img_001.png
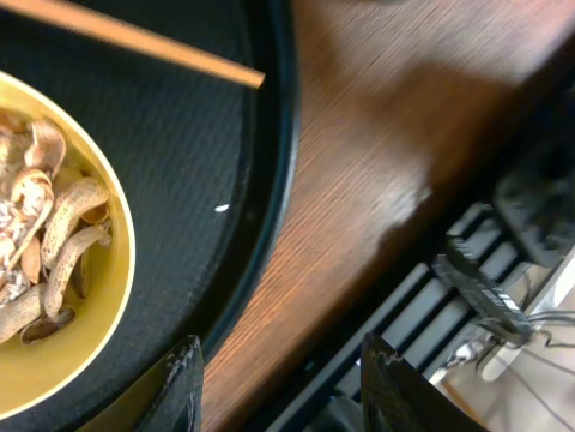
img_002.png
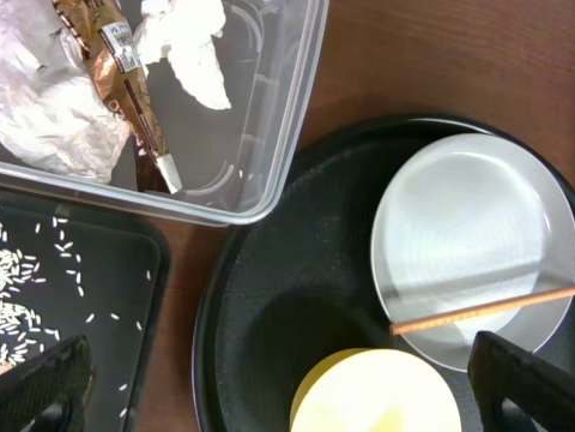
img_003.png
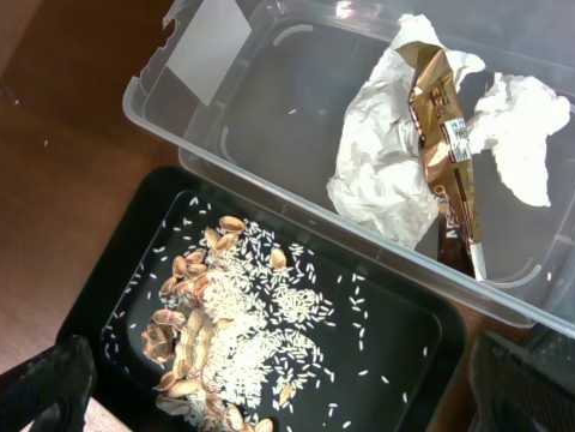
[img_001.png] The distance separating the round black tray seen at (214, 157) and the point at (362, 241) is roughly 9.4 cm.
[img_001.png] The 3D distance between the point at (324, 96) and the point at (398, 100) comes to 4.3 cm.
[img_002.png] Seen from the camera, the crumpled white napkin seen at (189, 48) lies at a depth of 26.0 cm.
